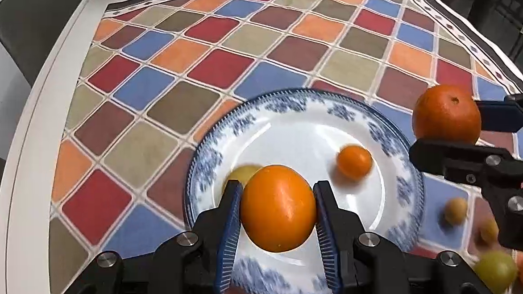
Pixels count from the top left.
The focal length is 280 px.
Q1. Identify the one closer to the camera: the blue-and-white plate or the chequered cloth.
A1. Looks like the blue-and-white plate.

Q2. The small orange fruit — depth?
A2. Depth: 232 millimetres.

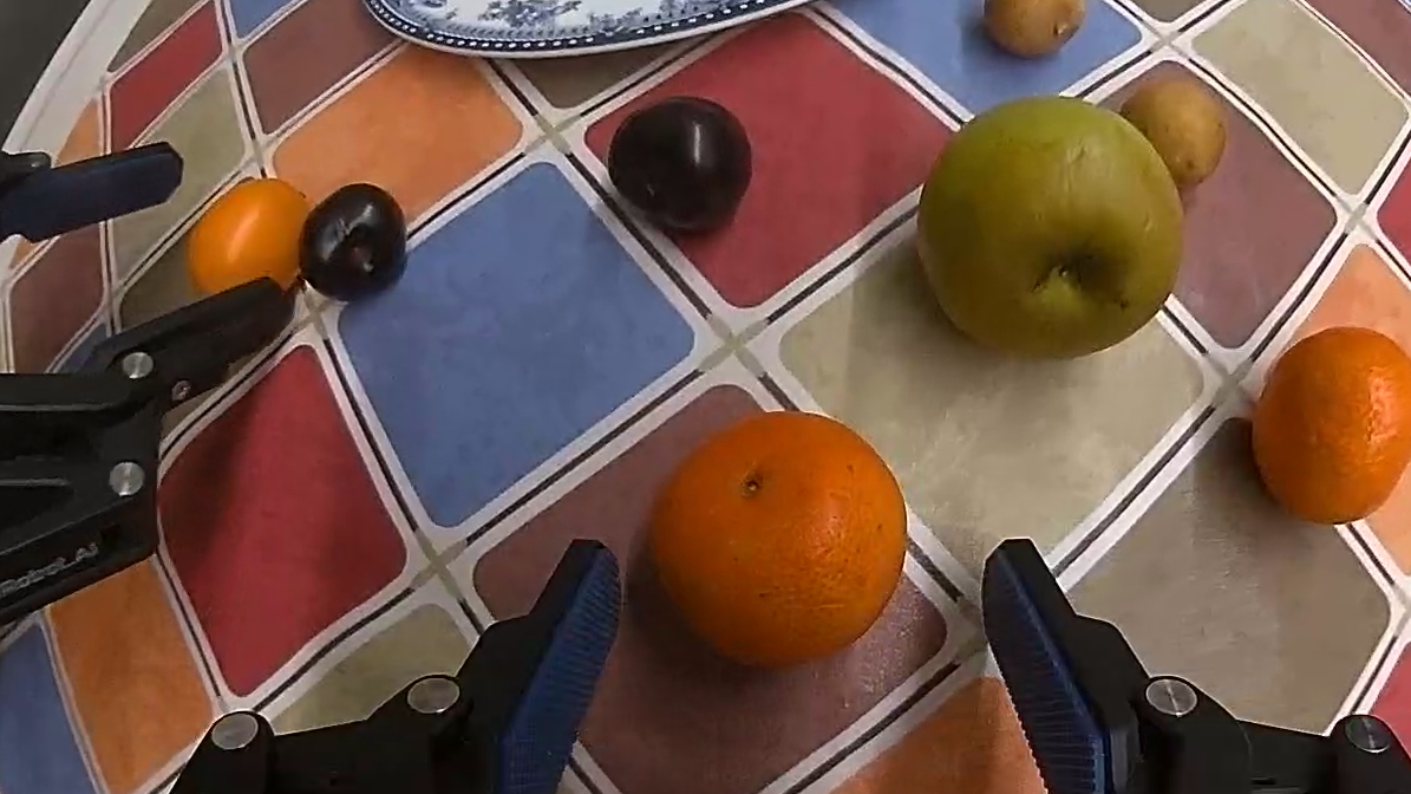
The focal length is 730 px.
Q3. The green apple — depth?
A3. Depth: 110 millimetres.

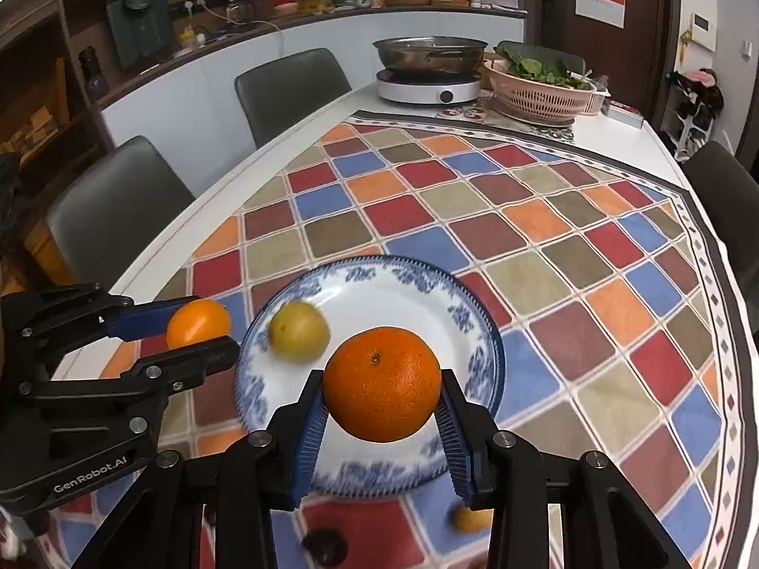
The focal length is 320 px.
Q4. The yellow-green fruit at pixel [299, 332] — depth?
A4. Depth: 233 millimetres.

